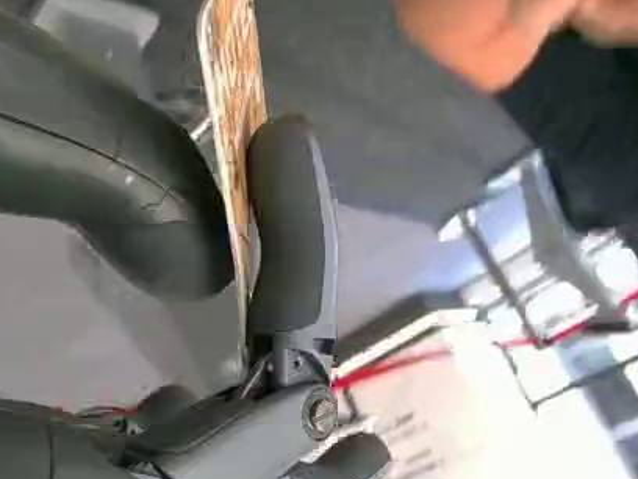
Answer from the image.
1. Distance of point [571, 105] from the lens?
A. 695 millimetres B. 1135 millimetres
A
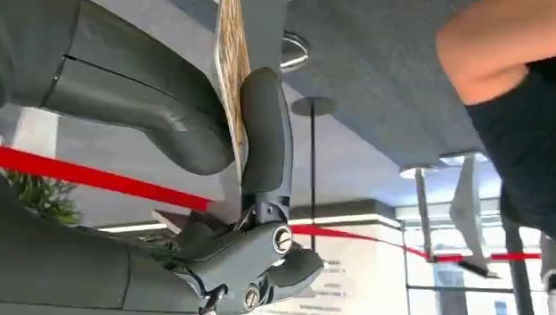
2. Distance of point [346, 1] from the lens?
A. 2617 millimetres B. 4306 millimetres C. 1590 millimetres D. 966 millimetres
C
